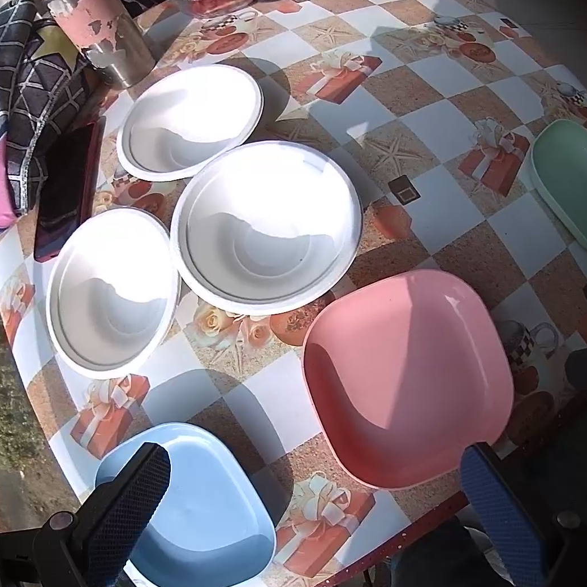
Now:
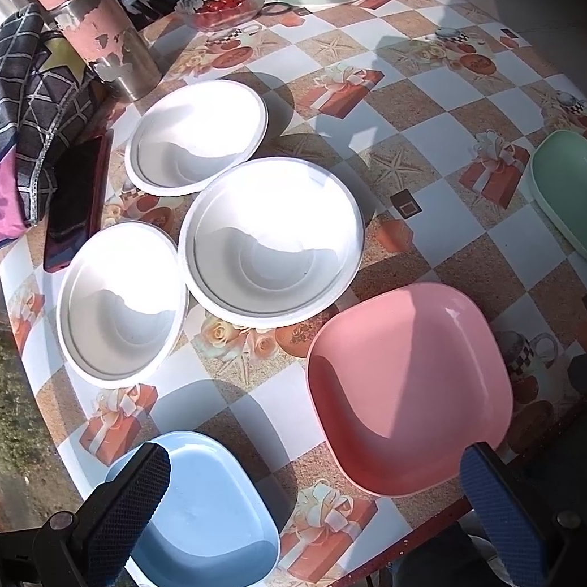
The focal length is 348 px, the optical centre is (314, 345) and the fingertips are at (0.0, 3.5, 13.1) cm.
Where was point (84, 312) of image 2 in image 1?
[74, 301]
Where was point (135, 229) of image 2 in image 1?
[126, 215]
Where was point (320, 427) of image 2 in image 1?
[317, 418]
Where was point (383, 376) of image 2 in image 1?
[381, 366]
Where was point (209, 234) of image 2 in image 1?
[202, 219]
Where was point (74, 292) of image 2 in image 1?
[64, 280]
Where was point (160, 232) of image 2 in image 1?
[152, 218]
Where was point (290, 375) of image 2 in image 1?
[285, 364]
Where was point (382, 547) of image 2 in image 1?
[379, 541]
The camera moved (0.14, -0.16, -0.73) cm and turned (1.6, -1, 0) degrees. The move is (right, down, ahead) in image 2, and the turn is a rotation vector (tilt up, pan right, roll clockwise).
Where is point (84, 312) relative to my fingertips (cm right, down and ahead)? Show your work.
In image 1: (74, 301)
Lens distortion: too large to triangulate
Depth by eye ≈ 25.7 cm
Right of the camera ≈ -20.3 cm
Down from the camera ≈ -3.0 cm
From the fingertips = (right, down, depth) − fingertips = (-20.3, -3.0, 25.7) − (0.0, 3.5, 13.1) = (-20.3, -6.5, 12.6) cm
If I closed now, would that point be between the fingertips? no
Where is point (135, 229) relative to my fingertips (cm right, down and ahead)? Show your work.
In image 1: (126, 215)
Lens distortion: too large to triangulate
Depth by eye ≈ 23.7 cm
Right of the camera ≈ -14.2 cm
Down from the camera ≈ -9.2 cm
From the fingertips = (right, down, depth) − fingertips = (-14.2, -9.2, 23.7) − (0.0, 3.5, 13.1) = (-14.2, -12.7, 10.6) cm
If I closed now, would that point be between the fingertips? no
